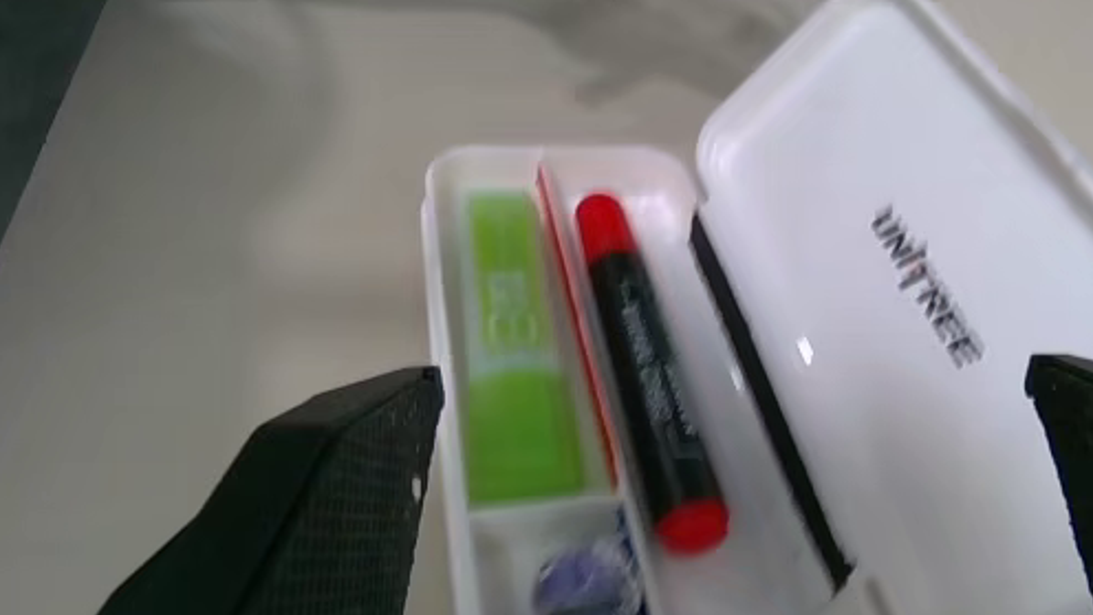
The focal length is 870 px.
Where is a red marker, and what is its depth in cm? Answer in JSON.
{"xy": [684, 501], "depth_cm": 19.8}
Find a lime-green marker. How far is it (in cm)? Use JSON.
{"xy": [521, 417], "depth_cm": 21.7}
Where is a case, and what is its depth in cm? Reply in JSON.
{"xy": [884, 232], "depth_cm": 21.8}
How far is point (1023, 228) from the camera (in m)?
0.19
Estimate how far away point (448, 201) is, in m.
0.27
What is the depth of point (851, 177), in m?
0.23
